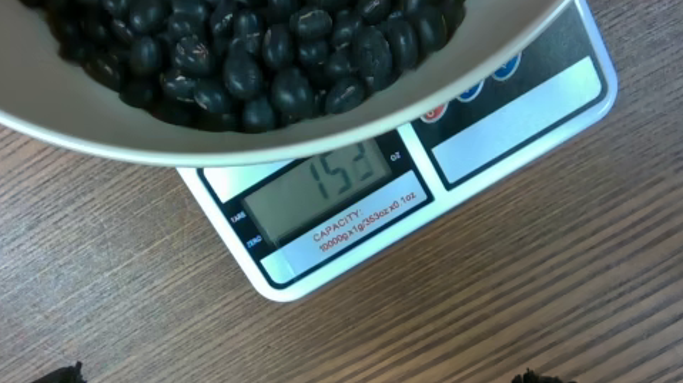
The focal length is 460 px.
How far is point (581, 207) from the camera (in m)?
0.186
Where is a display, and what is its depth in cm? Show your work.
Location: (307, 194)
Edge pixels: (257, 224), (378, 150)
Apparent span = sqrt((378 - 257)^2 + (224 - 150)^2) = 142 px
True span ≈ 5.1 cm
Depth = focal length * true span / apparent span = 460 * 5.1 / 142 = 16.5 cm
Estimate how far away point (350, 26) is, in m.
0.147
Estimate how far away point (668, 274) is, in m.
0.189
